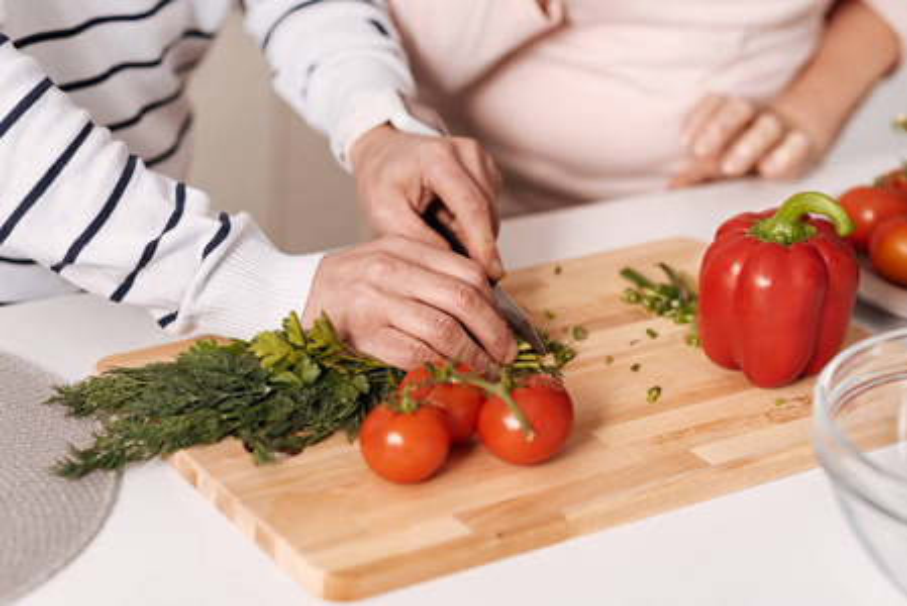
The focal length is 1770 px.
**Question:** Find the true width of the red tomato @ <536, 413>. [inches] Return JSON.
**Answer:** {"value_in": 2.0}

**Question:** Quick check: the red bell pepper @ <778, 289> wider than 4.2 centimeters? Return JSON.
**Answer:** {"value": true}

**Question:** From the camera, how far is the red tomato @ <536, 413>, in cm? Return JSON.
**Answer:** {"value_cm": 90.3}

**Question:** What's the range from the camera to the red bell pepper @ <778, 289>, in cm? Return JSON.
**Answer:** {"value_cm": 99.6}

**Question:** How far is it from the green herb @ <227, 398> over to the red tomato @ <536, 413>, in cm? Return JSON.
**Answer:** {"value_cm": 17.1}

